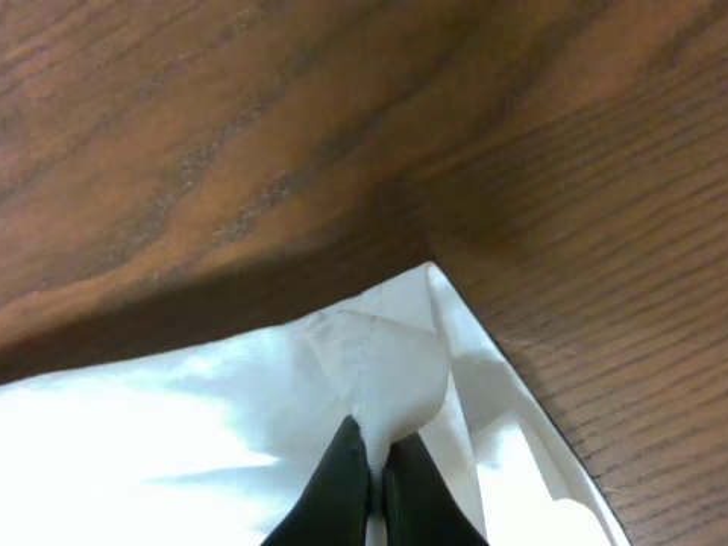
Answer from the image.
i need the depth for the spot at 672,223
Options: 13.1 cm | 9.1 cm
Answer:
13.1 cm
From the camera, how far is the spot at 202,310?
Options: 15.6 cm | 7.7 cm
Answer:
15.6 cm
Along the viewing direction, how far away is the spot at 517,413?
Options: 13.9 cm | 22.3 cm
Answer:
13.9 cm
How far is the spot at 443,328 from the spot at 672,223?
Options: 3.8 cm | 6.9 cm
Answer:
6.9 cm
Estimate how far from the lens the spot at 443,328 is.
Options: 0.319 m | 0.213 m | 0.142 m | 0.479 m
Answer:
0.142 m
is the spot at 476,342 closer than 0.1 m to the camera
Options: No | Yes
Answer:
No
